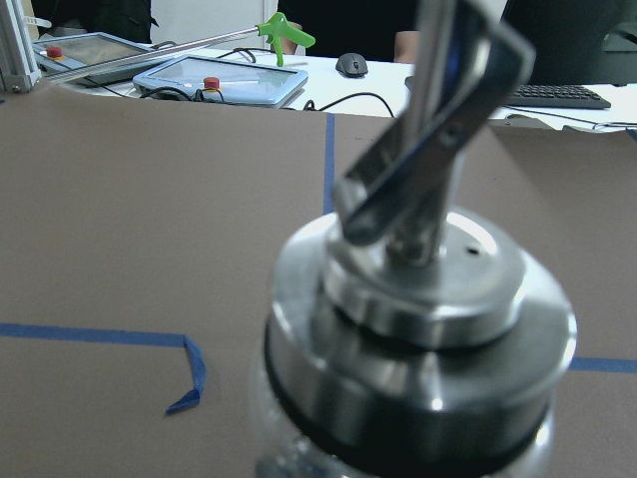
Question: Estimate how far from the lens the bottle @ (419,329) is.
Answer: 12.5 centimetres

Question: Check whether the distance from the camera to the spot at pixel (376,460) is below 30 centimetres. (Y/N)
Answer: Y

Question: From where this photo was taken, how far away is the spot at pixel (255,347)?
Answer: 28.0 centimetres

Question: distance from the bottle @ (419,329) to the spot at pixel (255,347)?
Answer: 17.3 centimetres

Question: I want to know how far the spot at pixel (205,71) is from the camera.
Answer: 95.5 centimetres

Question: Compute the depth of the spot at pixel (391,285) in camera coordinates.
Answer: 12.9 centimetres

